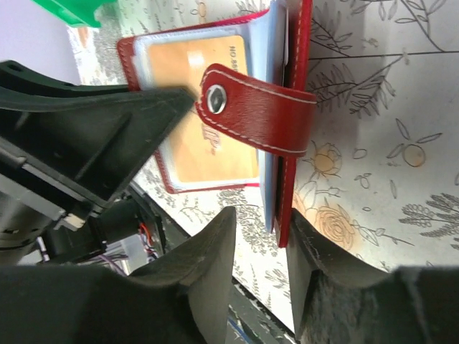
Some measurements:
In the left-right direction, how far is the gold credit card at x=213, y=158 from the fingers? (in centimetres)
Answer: Left: 3.0 cm.
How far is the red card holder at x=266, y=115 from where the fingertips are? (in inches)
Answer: ~2.3 in.
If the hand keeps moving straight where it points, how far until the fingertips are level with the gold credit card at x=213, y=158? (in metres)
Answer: ~0.052 m.
